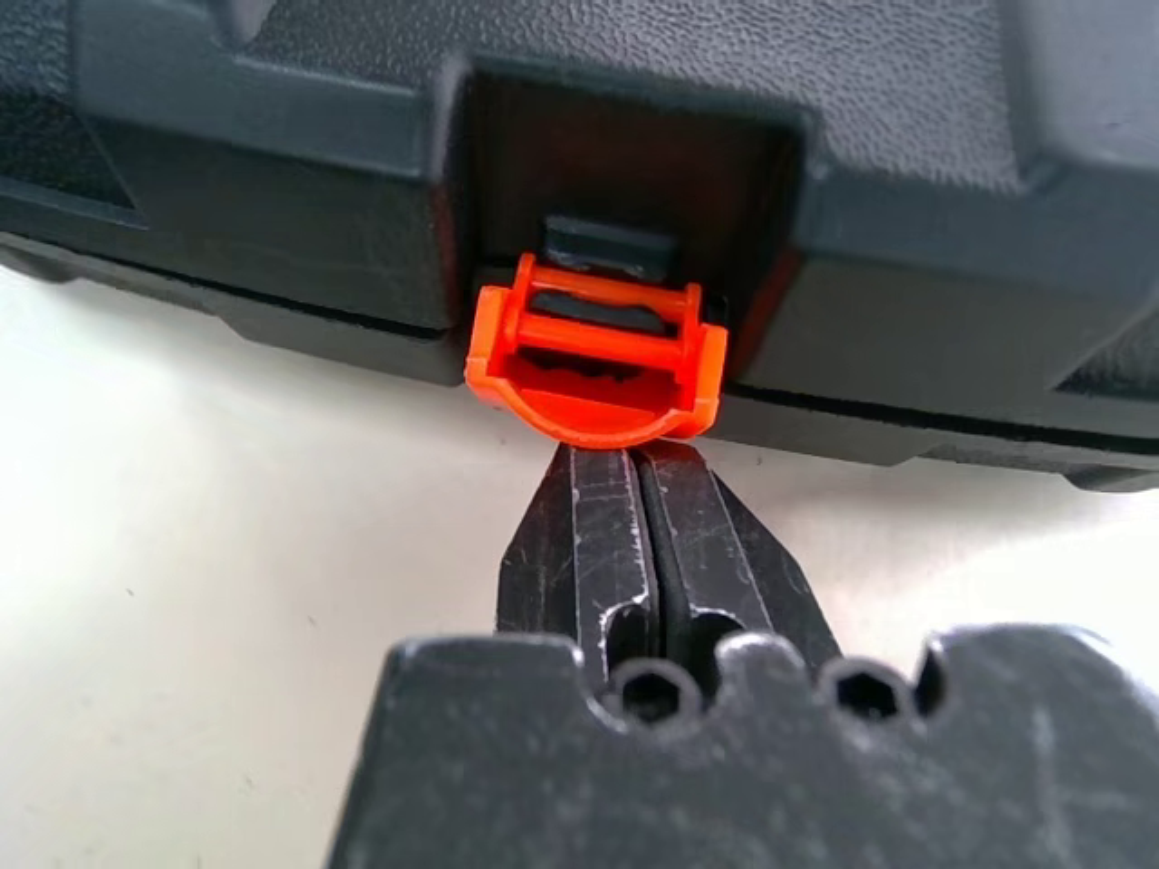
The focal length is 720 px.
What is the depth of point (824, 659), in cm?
6.0
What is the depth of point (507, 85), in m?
0.06
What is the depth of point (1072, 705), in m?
0.05
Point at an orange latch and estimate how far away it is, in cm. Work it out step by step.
Location: (598, 388)
Edge pixels: (473, 335), (719, 380)
Apparent size = √((719 - 473)² + (380 - 335)²) = 250 px
Physical size ≈ 2.6 cm
Distance from the camera = focal length × physical size / apparent size = 720 × 2.6 / 250 = 7.5 cm
